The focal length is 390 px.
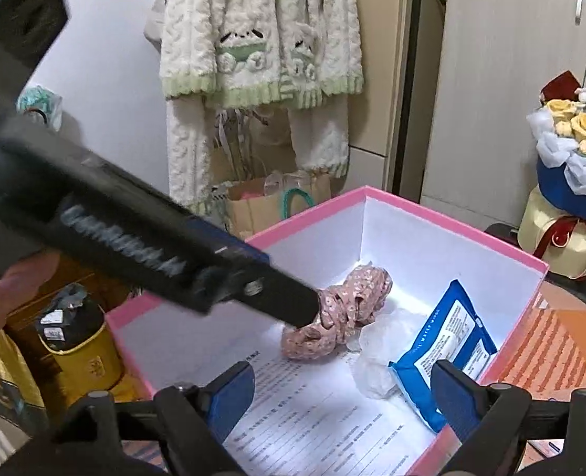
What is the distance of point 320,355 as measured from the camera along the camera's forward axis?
32.1 centimetres

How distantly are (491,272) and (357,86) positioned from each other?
0.858 metres

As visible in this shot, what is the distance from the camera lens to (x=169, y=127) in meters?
0.949

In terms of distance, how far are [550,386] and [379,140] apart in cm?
101.1

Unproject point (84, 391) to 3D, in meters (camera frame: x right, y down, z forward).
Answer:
(-0.672, 0.453, 1.036)

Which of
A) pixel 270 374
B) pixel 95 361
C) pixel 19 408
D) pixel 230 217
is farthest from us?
pixel 230 217

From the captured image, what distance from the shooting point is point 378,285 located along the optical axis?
33.8 cm

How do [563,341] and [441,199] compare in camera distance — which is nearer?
[563,341]

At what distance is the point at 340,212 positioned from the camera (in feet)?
1.287

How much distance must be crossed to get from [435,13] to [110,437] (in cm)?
132.7

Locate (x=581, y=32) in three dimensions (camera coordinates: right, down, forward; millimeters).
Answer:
(610, -486, 604)

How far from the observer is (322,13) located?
962 millimetres

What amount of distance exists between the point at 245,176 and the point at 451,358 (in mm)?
1400

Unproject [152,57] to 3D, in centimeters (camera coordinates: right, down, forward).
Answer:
(-56.0, -70.4, 134.0)

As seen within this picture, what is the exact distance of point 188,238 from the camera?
9.8 centimetres

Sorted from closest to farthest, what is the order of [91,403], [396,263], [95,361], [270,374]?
1. [91,403]
2. [270,374]
3. [396,263]
4. [95,361]

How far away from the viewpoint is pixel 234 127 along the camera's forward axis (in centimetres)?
153.6

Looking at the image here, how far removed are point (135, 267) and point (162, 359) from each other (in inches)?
8.86

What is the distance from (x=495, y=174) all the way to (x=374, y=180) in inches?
17.83

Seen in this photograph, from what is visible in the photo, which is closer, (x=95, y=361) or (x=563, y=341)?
(x=563, y=341)

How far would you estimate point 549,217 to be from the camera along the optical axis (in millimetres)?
652

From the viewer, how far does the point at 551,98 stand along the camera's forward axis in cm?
59.7

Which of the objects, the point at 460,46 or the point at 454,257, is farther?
the point at 460,46
